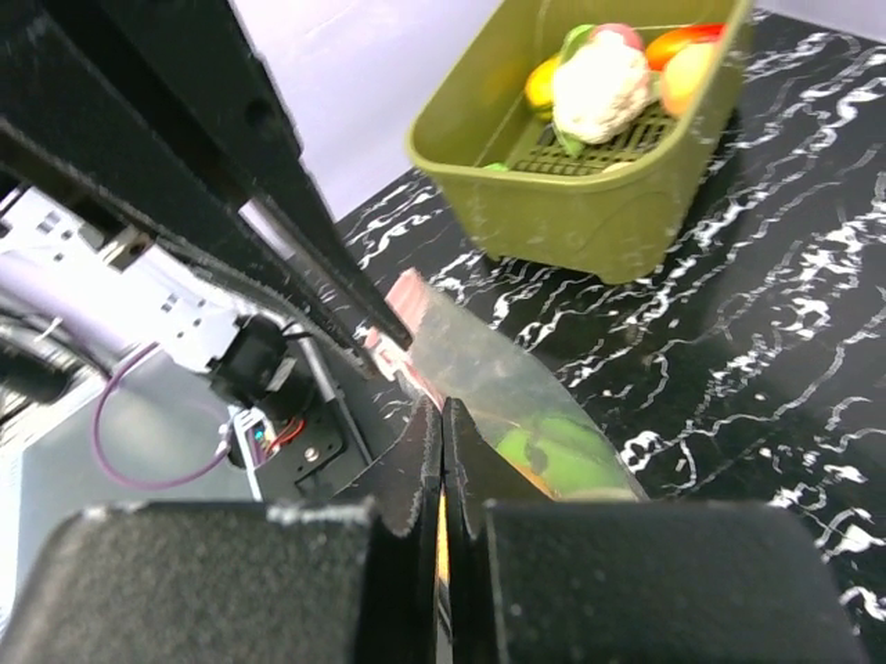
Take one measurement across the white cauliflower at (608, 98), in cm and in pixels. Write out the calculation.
Real size: about 9.6 cm
Edges: (570, 60), (631, 121)
Size in pixels = sqrt((631 - 570)^2 + (121 - 60)^2) = 86 px
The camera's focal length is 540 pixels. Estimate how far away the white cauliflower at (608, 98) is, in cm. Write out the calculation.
Distance from the camera = focal length * real size / size in pixels = 540 * 9.6 / 86 = 60.3 cm
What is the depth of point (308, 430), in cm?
60.6
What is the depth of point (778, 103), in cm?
61.6
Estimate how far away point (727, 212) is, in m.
0.56
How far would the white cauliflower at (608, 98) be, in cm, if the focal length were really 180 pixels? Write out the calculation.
Distance from the camera = focal length * real size / size in pixels = 180 * 9.6 / 86 = 20.1 cm
